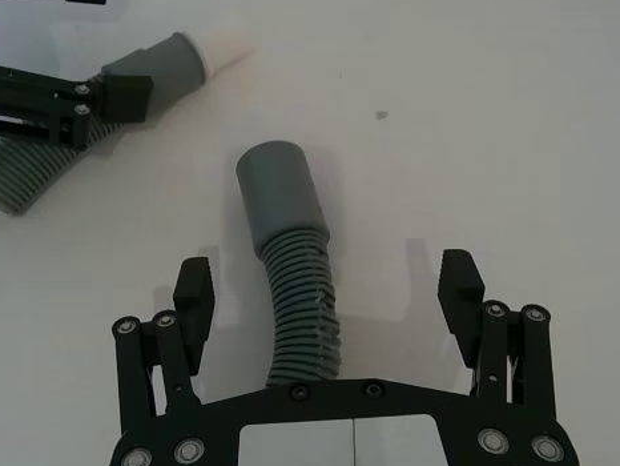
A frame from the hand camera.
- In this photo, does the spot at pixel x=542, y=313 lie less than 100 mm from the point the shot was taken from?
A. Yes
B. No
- B
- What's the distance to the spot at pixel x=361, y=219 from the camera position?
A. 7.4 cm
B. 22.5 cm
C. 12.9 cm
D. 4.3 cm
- B
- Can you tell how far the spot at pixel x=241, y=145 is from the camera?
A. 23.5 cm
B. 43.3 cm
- A
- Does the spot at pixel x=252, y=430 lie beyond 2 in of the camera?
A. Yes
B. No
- A
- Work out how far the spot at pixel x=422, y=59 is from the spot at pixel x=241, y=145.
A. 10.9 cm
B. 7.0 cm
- A
